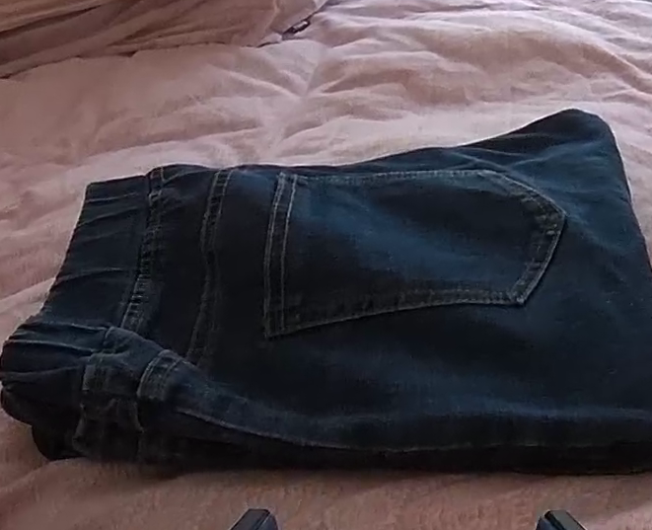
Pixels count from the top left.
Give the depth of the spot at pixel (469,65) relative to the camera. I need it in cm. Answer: 67.2
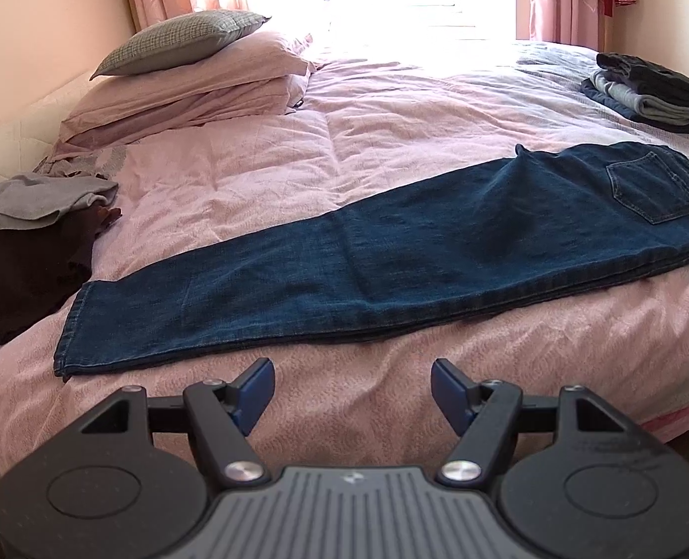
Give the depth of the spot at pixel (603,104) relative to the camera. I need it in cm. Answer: 68.0
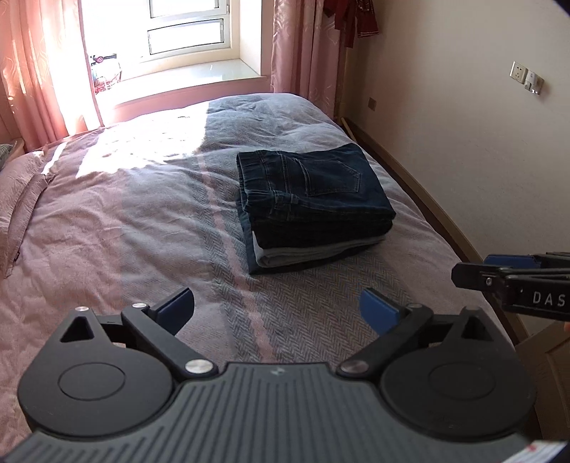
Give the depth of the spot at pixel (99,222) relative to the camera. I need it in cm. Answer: 64.2
